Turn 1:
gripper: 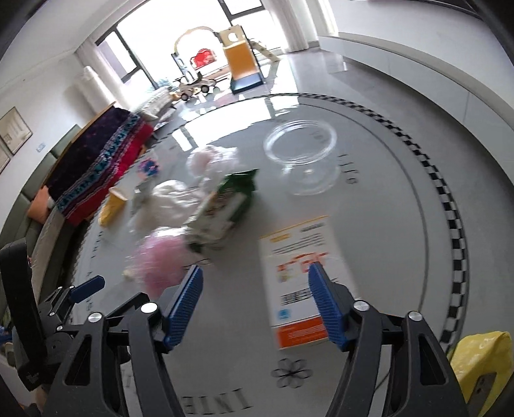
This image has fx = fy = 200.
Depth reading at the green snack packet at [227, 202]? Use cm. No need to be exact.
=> 20 centimetres
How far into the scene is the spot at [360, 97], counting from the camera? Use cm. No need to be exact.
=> 110 centimetres
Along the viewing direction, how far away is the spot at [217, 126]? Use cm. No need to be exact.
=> 44 centimetres
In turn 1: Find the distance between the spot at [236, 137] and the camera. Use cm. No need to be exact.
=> 37 centimetres
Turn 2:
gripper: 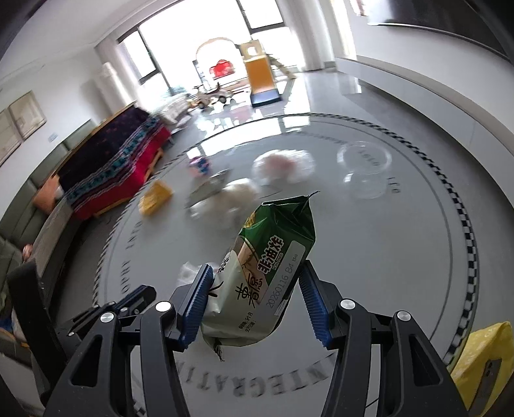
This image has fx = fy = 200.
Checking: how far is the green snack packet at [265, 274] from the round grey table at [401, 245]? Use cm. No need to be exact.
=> 21 centimetres
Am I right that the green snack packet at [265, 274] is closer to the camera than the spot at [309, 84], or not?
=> yes
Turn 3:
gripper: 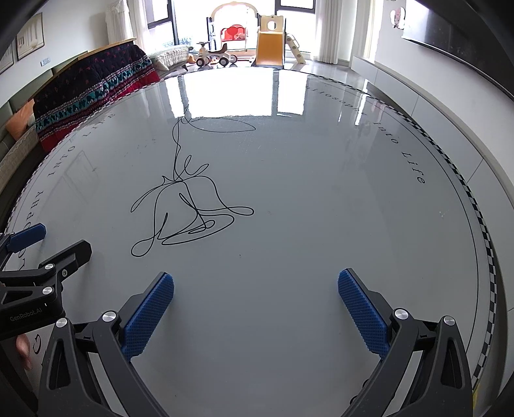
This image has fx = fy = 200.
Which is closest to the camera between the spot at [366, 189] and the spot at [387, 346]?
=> the spot at [387, 346]
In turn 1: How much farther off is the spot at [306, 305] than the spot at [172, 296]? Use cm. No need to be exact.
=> 5 centimetres
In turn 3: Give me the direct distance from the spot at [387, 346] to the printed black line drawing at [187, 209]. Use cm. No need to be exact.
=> 15 centimetres
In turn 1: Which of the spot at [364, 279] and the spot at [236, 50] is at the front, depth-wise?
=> the spot at [364, 279]
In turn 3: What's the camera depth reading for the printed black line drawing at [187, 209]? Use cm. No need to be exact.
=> 14 centimetres
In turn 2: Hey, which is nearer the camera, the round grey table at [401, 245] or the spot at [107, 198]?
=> the round grey table at [401, 245]
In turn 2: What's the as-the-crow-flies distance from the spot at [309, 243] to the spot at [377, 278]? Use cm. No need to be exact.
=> 15 centimetres
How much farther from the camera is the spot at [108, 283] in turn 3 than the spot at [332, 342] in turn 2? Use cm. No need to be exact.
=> 5 centimetres
